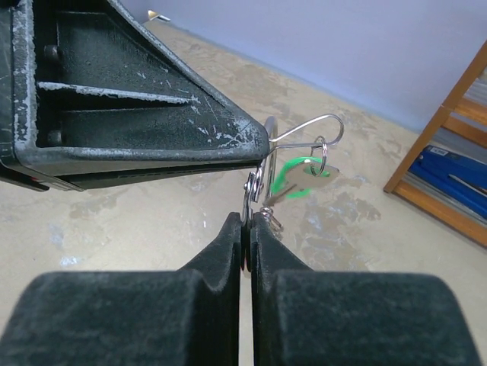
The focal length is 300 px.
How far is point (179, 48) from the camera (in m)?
0.600
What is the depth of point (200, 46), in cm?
60.6
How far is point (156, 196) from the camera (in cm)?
39.7
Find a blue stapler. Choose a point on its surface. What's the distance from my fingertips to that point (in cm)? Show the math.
Where the fingertips would meet: pixel (246, 218), depth ≈ 15.0 cm
Blue stapler: pixel (459, 175), depth ≈ 38.5 cm
Ahead = object depth − fingertip depth = 38.5 − 15.0 = 23.5 cm
Right of the fingertips ≈ 27.6 cm
Down from the fingertips ≈ -3.0 cm
Straight-line distance = √(ahead² + right² + down²) = √(23.5² + 27.6² + (-3.0)²) = 36.4 cm
